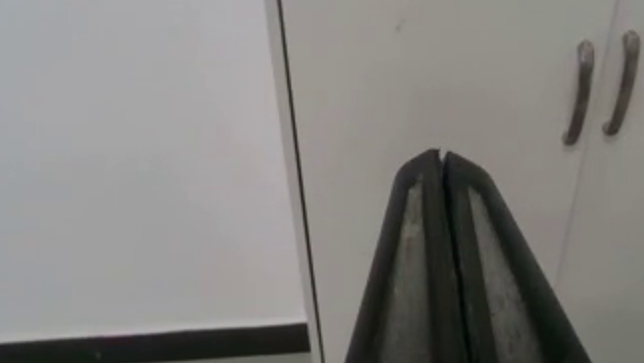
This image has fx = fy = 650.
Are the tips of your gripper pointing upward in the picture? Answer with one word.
Yes
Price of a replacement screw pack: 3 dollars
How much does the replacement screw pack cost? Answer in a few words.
3 dollars
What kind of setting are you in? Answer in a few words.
Indoors, in a room
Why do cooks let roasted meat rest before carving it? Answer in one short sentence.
Resting helps the meat keep its juices when it is cut.
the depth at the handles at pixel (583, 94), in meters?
0.46 m
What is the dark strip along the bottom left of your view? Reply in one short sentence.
It is a dark baseboard running along the bottom of the wall.
